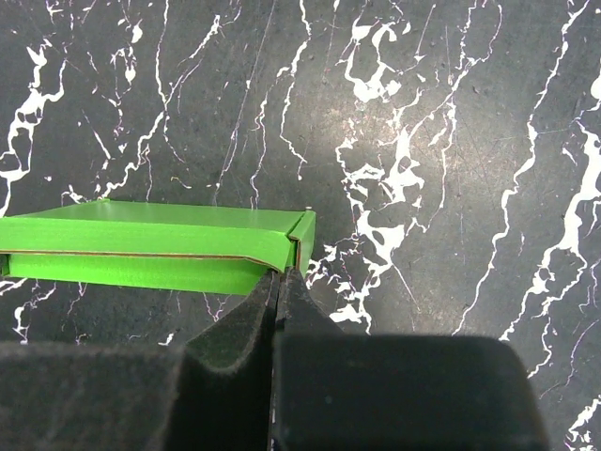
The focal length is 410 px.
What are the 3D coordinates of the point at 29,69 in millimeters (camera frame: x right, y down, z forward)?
(-159, -91, 237)

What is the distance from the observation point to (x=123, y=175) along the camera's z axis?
24.2 cm

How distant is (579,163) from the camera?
0.21 meters

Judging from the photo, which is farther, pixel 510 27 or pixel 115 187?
pixel 115 187

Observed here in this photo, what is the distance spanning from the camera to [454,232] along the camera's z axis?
0.745ft

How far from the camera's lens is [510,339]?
0.23 metres

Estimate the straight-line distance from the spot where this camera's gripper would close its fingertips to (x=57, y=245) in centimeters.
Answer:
8.3

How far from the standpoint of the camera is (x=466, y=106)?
0.22 m

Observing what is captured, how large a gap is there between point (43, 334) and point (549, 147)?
12.78 inches

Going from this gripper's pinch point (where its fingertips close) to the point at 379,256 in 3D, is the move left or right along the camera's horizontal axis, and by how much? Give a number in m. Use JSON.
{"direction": "right", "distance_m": 0.053}

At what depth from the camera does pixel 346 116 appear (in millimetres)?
224

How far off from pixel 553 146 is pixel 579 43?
52 mm

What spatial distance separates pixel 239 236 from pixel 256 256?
0.01 meters

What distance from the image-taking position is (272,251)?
0.15 meters

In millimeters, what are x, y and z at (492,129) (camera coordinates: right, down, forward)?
(103, -51, 217)

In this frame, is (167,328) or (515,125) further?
(167,328)

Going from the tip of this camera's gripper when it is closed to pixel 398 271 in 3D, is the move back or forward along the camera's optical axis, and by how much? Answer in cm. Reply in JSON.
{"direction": "forward", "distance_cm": 8.4}

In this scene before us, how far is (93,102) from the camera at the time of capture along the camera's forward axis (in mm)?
237

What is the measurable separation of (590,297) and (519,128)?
0.10 metres

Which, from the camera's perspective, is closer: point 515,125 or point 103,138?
point 515,125

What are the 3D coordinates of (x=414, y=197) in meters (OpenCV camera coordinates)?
(0.063, -0.015, 0.226)

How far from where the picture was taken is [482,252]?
0.745 ft

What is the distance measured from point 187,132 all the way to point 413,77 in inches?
5.07

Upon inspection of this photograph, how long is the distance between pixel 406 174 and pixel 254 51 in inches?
4.23

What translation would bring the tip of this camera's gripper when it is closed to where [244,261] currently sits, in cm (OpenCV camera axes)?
(-1.3, -0.6, 0.2)
